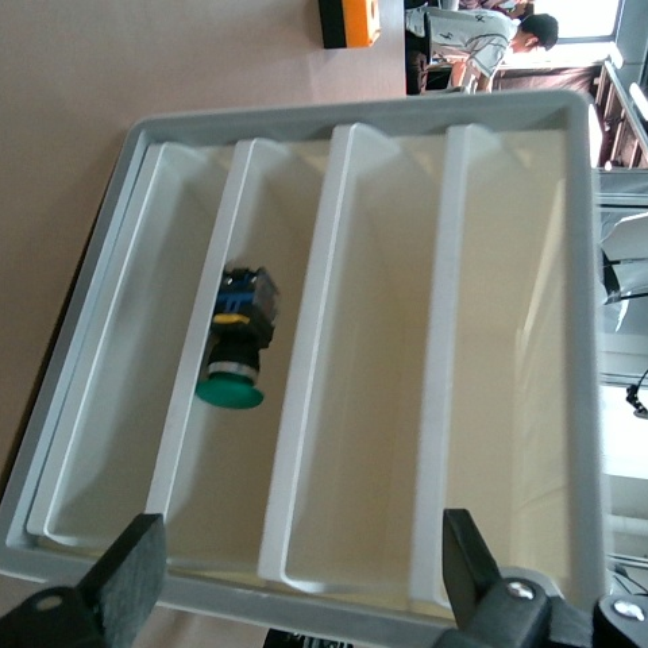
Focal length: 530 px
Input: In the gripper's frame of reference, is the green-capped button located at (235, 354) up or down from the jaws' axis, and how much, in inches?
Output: up by 1.5 inches
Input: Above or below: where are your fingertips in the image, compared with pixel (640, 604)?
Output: above
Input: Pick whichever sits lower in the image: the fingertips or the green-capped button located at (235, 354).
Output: the fingertips
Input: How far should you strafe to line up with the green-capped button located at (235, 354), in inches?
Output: left by 1.8 inches
